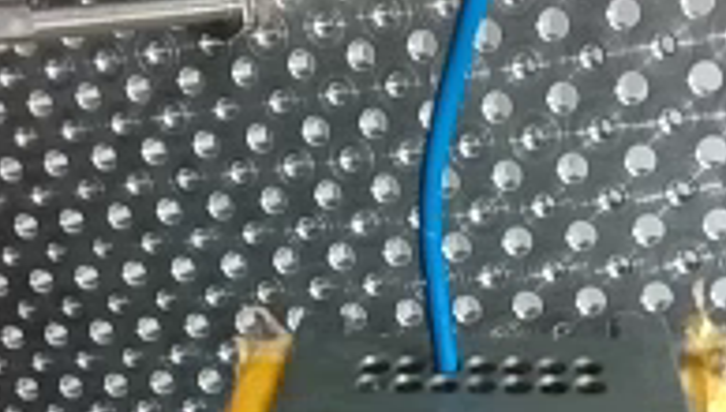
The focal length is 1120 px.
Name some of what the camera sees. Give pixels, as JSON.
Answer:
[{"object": "blue cable", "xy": [447, 136]}]

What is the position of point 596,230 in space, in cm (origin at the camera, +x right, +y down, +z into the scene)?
(6.8, 0.7, 32.0)

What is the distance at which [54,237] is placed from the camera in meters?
0.404

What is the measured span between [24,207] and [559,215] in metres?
0.193

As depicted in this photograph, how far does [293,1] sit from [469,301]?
0.343ft

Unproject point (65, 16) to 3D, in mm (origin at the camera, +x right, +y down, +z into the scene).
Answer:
(-67, -42, 269)

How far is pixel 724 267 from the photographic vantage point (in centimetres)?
30.7

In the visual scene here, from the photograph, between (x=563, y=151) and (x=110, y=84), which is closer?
(x=563, y=151)

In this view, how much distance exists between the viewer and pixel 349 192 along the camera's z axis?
0.351 metres

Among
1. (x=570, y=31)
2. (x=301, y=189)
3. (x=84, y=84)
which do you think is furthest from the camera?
(x=84, y=84)

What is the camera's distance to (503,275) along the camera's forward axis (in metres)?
0.337

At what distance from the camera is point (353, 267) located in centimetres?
35.7

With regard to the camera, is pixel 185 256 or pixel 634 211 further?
pixel 185 256

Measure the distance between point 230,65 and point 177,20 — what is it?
40mm

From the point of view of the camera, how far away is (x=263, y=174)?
363 millimetres

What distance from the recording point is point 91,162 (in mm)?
390

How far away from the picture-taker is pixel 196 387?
1.292 feet

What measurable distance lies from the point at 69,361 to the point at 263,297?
8.8 cm
